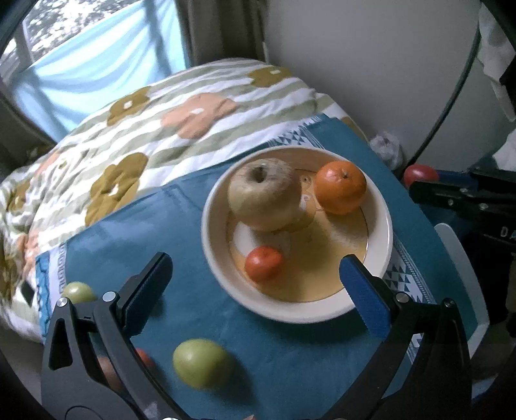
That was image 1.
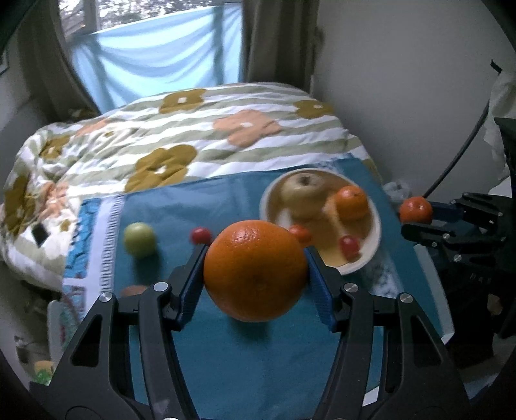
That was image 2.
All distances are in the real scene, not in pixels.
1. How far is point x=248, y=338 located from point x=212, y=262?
7.4 inches
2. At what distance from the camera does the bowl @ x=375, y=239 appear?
10.5 inches
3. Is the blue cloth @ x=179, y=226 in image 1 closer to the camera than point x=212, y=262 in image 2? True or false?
false
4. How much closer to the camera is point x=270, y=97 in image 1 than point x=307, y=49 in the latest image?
15.5 inches
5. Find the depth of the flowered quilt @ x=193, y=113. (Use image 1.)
26.1 inches
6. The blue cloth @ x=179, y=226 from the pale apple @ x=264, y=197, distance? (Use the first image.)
4.8 inches
